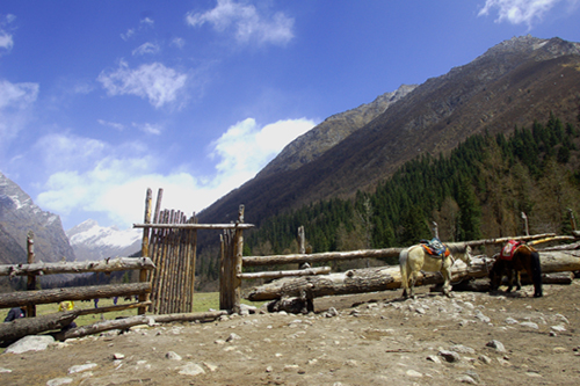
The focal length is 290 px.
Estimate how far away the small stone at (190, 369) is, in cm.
383.8
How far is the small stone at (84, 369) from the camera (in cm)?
404.7
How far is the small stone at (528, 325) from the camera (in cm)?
613.9
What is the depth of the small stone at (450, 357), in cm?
423.6
